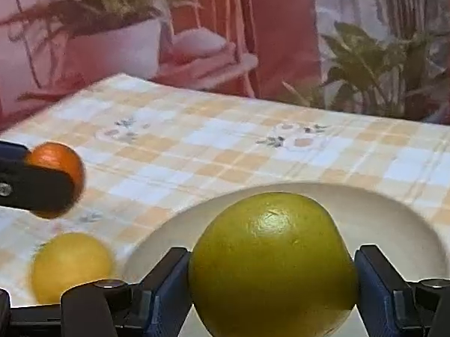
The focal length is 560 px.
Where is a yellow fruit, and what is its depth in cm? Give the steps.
Pixel: (272, 281)
Edges: (195, 304), (345, 245)
Span in the image = √((345 - 195)² + (304 - 245)²) = 161 px
Real span ≈ 3.8 cm
Depth = focal length × real span / span in the image = 560 × 3.8 / 161 = 13.2 cm
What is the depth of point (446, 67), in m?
1.050
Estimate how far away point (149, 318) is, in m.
0.098
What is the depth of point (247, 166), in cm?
48.6
